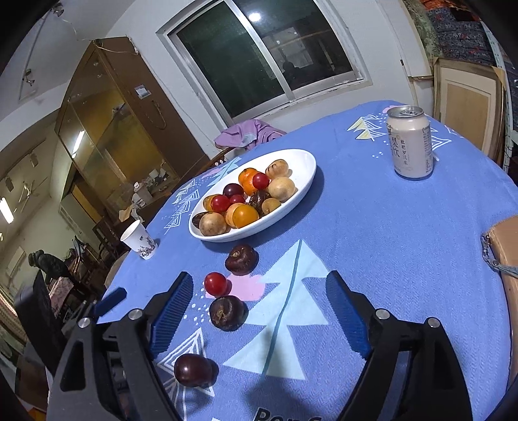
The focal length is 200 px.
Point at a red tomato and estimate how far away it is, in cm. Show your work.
Location: (216, 283)
Endpoints: (204, 279), (227, 289)
Span in the image = sqrt((227 - 204)^2 + (289 - 279)^2) = 25 px
True span: about 3.0 cm
Distance = focal length * true span / span in the image = 200 * 3.0 / 25 = 24.0 cm
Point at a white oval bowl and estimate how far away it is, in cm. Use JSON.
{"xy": [304, 161], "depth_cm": 34.7}
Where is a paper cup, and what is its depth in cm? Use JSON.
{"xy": [139, 239], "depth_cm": 41.2}
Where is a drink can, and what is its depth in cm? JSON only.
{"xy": [410, 142], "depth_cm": 17.8}
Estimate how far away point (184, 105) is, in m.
1.289
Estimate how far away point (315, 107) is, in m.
1.156
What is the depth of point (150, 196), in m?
1.350
